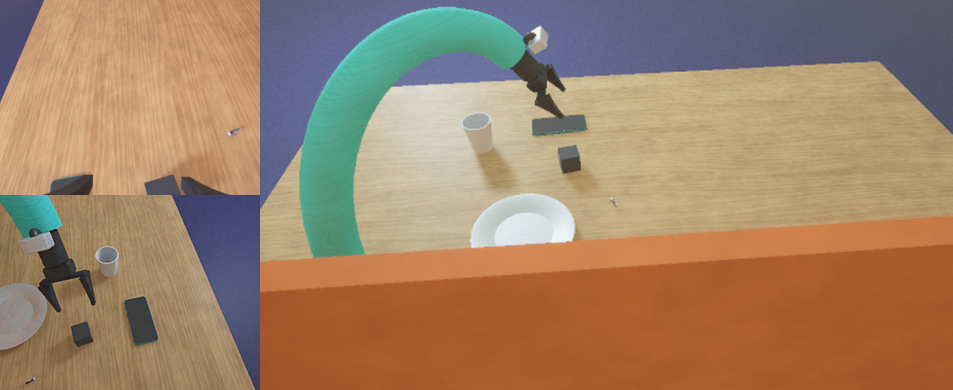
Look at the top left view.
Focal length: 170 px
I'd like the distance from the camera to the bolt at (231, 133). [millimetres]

approximately 325 mm

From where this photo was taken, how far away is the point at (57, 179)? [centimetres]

approximately 34.9 cm

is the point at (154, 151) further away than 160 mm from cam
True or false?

true

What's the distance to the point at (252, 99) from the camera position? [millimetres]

approximately 366 mm

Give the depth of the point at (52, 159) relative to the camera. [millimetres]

approximately 378 mm

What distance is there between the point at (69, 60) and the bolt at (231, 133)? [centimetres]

approximately 49.4 cm

